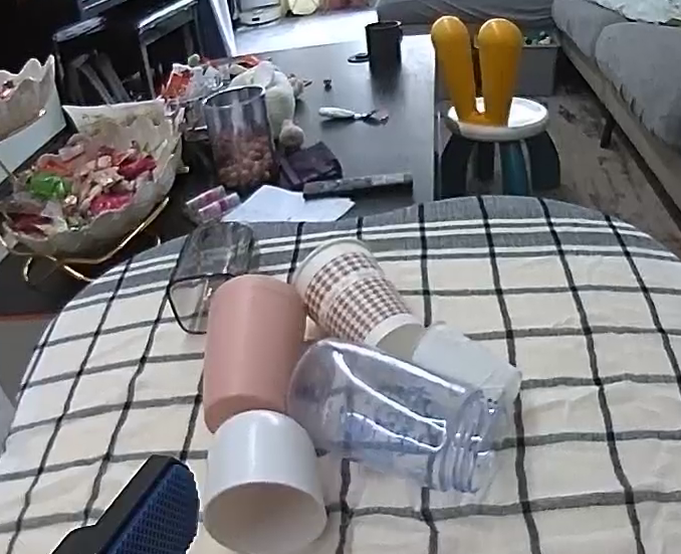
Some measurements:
Question: 6 m: is the point at (180, 23) farther than that from the camera? Reply YES or NO.
Answer: NO.

Question: How much distance separates the camera from the point at (127, 88), in m?
Answer: 2.66

Question: How far is the point at (664, 23) located from the point at (512, 187), in m?
Answer: 0.73

Question: What is the distance between the point at (510, 310) and the point at (482, 182), measured point to point, in m?
Answer: 1.11

Question: Find the depth of the point at (510, 310). (in m)
Answer: 0.48

Question: Which is the more distant of the point at (482, 182) and the point at (120, 398)?
Answer: point at (482, 182)

Question: The point at (512, 187) — depth, in m?
Answer: 1.51

Question: distance the point at (180, 23) and the point at (127, 88)
(in m)
Answer: 0.53

